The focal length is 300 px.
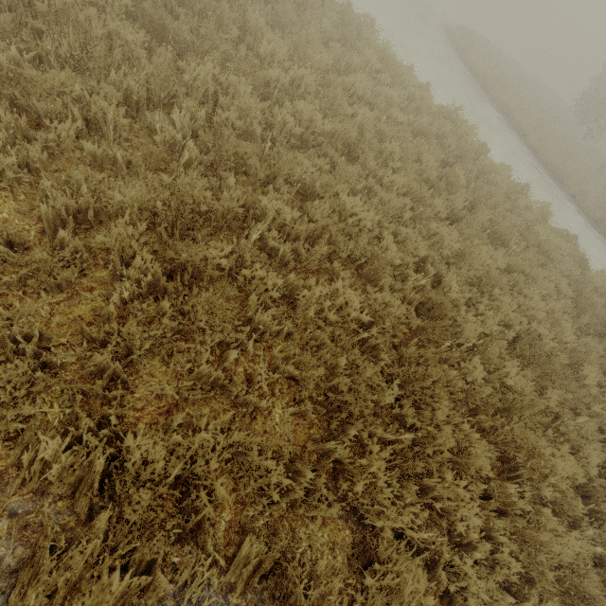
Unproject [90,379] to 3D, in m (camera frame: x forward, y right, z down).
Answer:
(2.57, -1.80, 0.65)

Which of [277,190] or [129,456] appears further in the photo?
[277,190]

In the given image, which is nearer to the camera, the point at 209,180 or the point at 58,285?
the point at 58,285

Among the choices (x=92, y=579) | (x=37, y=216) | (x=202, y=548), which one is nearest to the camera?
(x=92, y=579)

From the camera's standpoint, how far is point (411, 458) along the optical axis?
3.42 m

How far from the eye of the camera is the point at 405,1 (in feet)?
63.1

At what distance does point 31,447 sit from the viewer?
2092 mm

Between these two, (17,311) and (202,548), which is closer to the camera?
(202,548)

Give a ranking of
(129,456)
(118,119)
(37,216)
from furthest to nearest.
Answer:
(118,119), (37,216), (129,456)

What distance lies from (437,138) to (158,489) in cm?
1077

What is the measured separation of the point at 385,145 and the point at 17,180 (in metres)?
5.90

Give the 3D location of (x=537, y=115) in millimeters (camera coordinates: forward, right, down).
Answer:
(18703, 14466, -11543)

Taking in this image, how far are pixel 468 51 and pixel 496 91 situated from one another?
4136mm

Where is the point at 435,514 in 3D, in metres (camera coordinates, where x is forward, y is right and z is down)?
(3.41, 1.48, 2.38)

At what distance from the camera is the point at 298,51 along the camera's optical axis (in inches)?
271

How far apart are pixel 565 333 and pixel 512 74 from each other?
87.8ft

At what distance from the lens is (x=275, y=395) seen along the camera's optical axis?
10.8ft

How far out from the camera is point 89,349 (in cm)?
266

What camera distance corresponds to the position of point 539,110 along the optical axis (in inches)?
913

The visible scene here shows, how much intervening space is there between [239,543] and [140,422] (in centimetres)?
129

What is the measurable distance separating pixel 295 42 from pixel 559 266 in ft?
30.2

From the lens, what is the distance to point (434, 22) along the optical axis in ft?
67.1

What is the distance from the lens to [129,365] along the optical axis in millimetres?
2756
